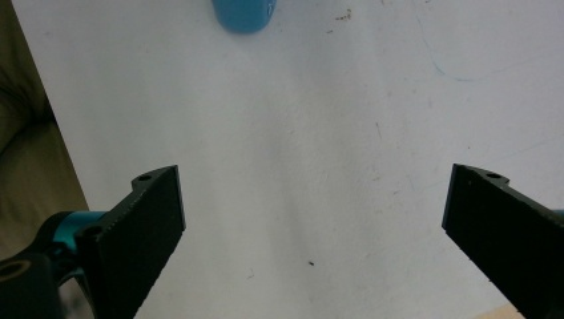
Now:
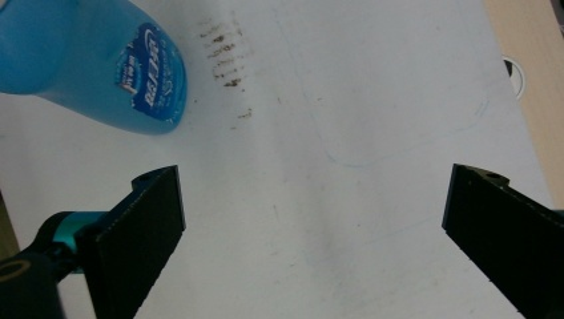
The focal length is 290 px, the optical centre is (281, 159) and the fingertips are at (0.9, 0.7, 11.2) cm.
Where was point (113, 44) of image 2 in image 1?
out of view
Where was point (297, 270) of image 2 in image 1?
[401, 198]
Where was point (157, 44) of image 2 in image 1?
out of view
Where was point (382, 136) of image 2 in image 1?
[495, 46]
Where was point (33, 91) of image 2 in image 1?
out of view
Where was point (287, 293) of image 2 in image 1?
[391, 223]
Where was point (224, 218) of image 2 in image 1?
[319, 137]
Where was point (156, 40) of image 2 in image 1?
out of view
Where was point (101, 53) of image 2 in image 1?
out of view
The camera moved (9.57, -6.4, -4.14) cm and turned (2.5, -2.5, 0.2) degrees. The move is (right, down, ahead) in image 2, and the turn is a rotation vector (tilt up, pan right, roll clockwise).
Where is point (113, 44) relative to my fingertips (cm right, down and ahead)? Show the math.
Match in image 1: out of view, so can't triangulate
Depth by eye: about 15.4 cm
Right of the camera = (x - centre x) * depth / focal length = (113 - 281) * 15.4 / 290 = -8.9 cm
Down from the camera = (y - centre y) * depth / focal length = (44 - 159) * 15.4 / 290 = -6.1 cm
From the fingertips = (right, down, depth) - fingertips = (-8.9, -6.1, 15.4) - (0.9, 0.7, 11.2) = (-9.8, -6.8, 4.2) cm
Between the fingers? no
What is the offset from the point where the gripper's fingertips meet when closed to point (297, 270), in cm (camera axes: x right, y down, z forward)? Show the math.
Match in image 1: (401, 198)
Lens distortion: small
Corrected for the turn = (401, 198) rotated by (-2.5, 2.5, -0.2) degrees = (417, 211)
Parallax in x = 417 - 297 = 120 px
Pixels from centre = 417 - 281 = 136 px
Depth = (focal length * move right - pixels from centre * move ahead) / parallax = (290 * 9.57 - 136 * (-4.14)) / 120 = (2775.3 - (-563.04)) / 120 = 3338.34 / 120 = 27.8 cm
Right of the camera = (x - centre x) * depth / focal length = (297 - 281) * 27.8 / 290 = 1.5 cm
Down from the camera = (y - centre y) * depth / focal length = (270 - 159) * 27.8 / 290 = 10.6 cm
From the fingertips = (right, down, depth) - fingertips = (1.5, 10.6, 27.8) - (0.9, 0.7, 11.2) = (0.6, 9.9, 16.6) cm
Between the fingers? no
